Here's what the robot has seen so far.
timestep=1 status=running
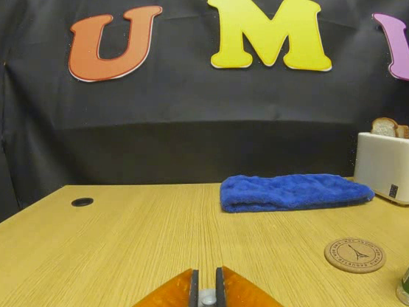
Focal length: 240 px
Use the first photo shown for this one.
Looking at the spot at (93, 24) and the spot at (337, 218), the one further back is the spot at (93, 24).
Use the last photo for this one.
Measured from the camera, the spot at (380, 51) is 51.6 centimeters away.
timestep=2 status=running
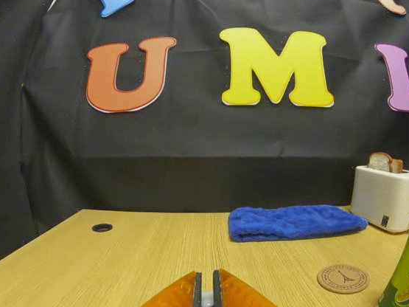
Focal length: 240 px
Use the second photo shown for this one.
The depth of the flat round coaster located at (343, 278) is 26.6 centimeters.
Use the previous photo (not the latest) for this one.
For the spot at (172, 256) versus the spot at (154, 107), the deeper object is the spot at (154, 107).
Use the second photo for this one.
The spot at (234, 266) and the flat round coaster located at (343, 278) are 18.7 centimeters apart.
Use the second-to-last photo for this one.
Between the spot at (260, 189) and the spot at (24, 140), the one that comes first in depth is the spot at (260, 189).
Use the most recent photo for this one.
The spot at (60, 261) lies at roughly 33.2 centimeters from the camera.
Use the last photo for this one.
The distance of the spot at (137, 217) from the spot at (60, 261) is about 29.6 centimeters.
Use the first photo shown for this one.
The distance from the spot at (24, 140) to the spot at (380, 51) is 118.1 centimeters.
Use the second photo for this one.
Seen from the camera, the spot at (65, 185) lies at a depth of 68.2 centimeters.
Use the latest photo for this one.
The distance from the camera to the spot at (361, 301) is 20.5 centimeters.
